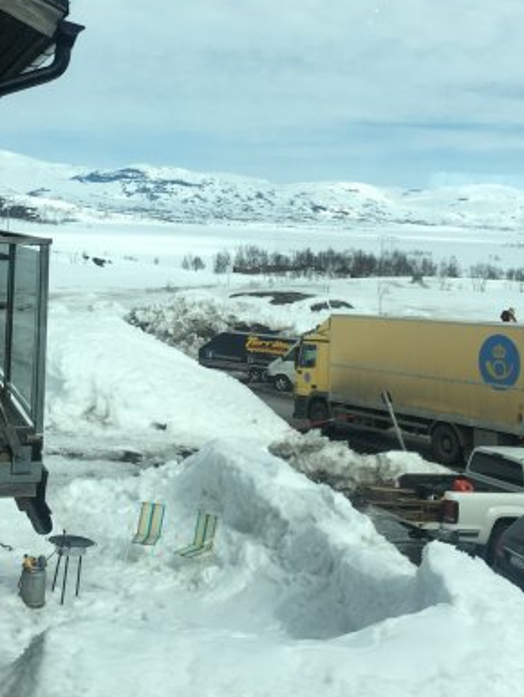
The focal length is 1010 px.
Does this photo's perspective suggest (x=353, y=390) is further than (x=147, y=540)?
Yes

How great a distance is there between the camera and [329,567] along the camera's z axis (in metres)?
11.0

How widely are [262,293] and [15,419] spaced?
5102 cm

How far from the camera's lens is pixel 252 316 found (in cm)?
4217

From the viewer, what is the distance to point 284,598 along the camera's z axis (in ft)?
36.3

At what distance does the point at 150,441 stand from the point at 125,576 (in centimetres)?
957

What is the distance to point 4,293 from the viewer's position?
7.11 meters

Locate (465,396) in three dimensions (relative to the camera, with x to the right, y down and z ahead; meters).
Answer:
(4.27, 0.97, 21.97)

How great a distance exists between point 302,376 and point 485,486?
11.7 metres

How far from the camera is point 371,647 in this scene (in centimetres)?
690

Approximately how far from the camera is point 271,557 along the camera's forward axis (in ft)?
39.6

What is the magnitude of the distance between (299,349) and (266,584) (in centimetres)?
1519

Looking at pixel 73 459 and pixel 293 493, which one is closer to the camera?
pixel 293 493

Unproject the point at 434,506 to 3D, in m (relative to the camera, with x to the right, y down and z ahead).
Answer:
(2.37, 2.16, 14.58)

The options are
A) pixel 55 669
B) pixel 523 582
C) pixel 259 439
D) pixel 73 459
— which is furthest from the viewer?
pixel 259 439

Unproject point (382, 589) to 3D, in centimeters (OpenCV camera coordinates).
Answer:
(108, 219, 968)

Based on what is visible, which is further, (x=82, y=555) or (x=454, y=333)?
(x=454, y=333)

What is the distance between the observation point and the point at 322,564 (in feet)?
36.6

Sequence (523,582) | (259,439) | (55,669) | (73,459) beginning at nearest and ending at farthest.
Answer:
(55,669)
(523,582)
(73,459)
(259,439)

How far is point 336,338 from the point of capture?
25227 mm

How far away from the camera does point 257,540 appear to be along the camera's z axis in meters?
12.5

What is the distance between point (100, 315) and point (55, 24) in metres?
24.7

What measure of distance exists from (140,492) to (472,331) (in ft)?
30.9
